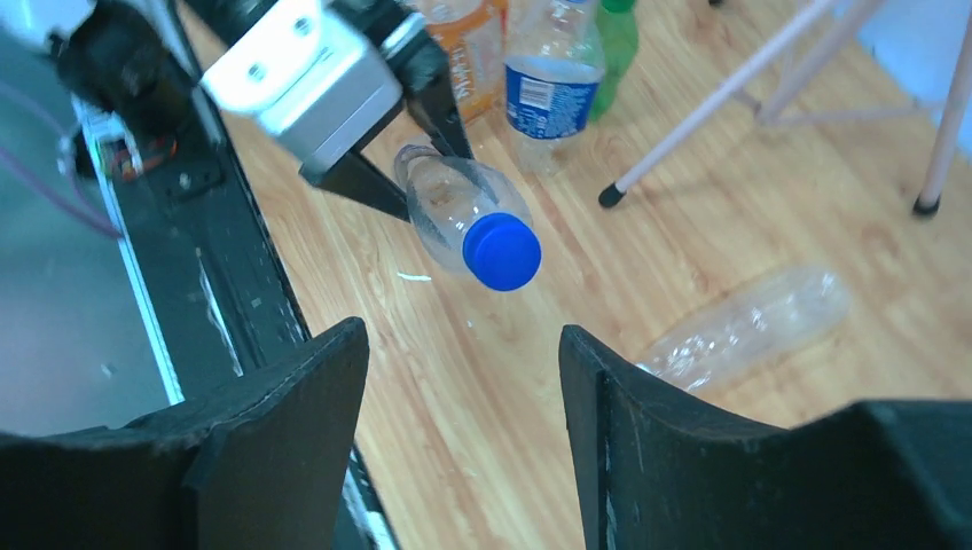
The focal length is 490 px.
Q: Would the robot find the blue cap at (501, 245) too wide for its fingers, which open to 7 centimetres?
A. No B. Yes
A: A.
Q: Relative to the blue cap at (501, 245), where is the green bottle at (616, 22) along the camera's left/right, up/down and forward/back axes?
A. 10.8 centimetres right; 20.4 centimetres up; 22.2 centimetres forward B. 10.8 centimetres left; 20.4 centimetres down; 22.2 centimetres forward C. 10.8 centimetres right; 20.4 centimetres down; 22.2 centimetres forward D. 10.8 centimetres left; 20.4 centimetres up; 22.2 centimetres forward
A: A.
